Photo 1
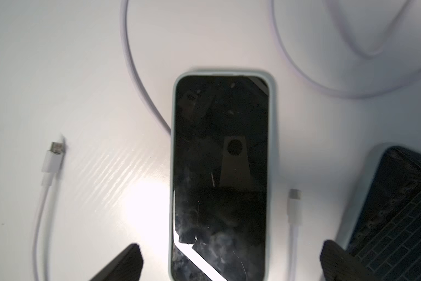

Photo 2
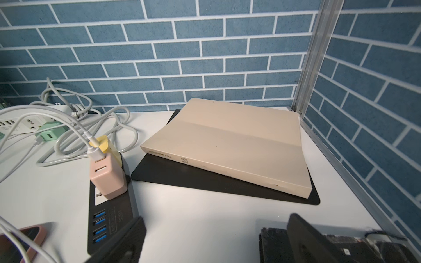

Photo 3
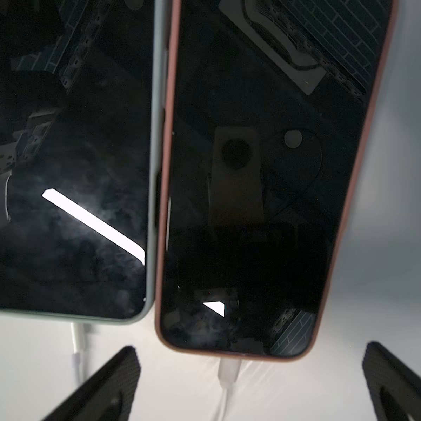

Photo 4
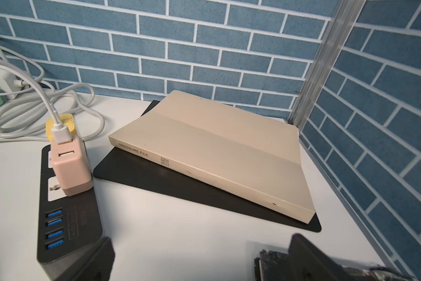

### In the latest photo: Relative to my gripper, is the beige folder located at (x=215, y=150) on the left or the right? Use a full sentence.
To grasp the beige folder located at (x=215, y=150), the jaws have to slide right.

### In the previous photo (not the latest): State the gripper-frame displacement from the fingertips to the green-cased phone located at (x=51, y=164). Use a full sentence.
Relative to the gripper's fingertips, the green-cased phone located at (x=51, y=164) is positioned 7.2 cm left, 6.5 cm up and 2.3 cm forward.

